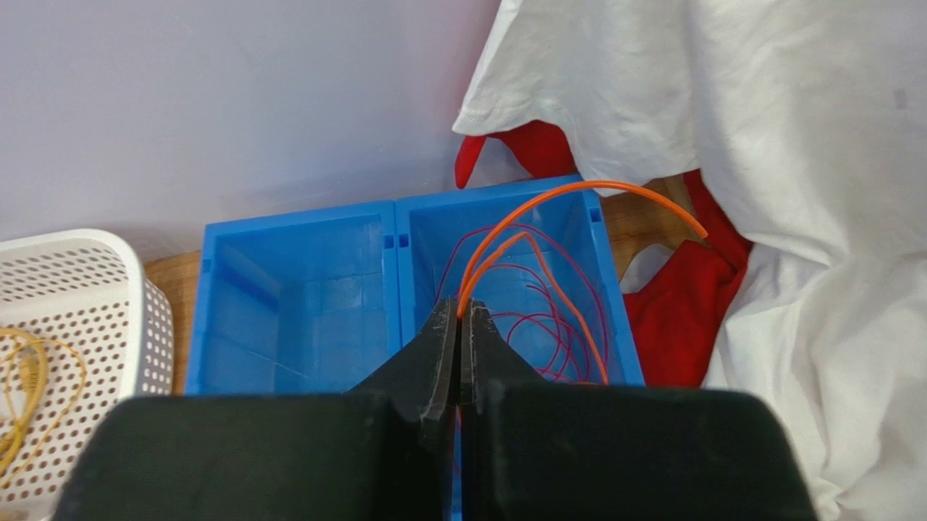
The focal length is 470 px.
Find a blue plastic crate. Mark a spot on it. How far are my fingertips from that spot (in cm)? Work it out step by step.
Where the fingertips would meet: pixel (455, 312), depth ≈ 14.9 cm
Blue plastic crate: pixel (298, 299), depth ≈ 45.1 cm
Ahead = object depth − fingertip depth = 45.1 − 14.9 = 30.2 cm
Right of the fingertips ≈ -15.4 cm
Down from the fingertips ≈ 2.2 cm
Distance = √(ahead² + right² + down²) = √(30.2² + (-15.4)² + 2.2²) = 34.0 cm
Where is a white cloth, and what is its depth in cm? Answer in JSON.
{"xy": [764, 85], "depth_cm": 20.9}
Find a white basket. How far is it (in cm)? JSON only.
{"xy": [82, 299], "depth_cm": 46.5}
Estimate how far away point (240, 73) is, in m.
0.31
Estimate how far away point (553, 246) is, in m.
0.42
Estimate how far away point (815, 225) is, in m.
0.26
